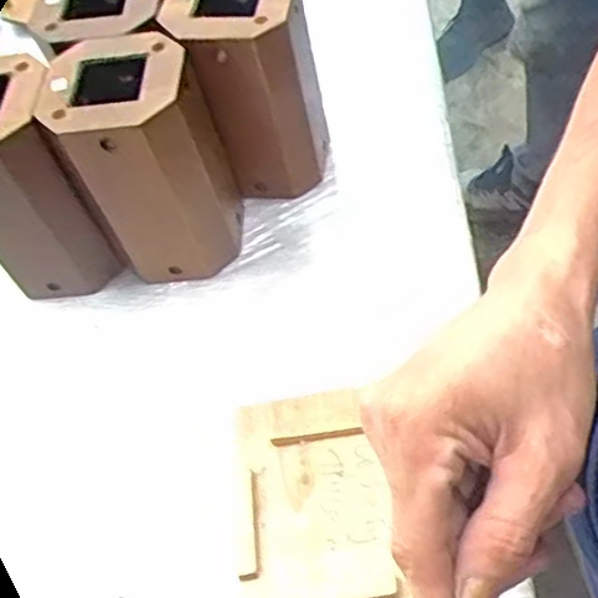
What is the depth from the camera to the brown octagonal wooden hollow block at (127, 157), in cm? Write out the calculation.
Opposite edges: (92, 39), (188, 279)
Physical span across the line of sight ≈ 19.7 cm
Span in the image = sqrt((188 - 92)^2 + (279 - 39)^2) = 258 px
Focal length ≈ 790 px
Depth = focal length * physical span / span in the image = 790 * 19.7 / 258 = 60.3 cm
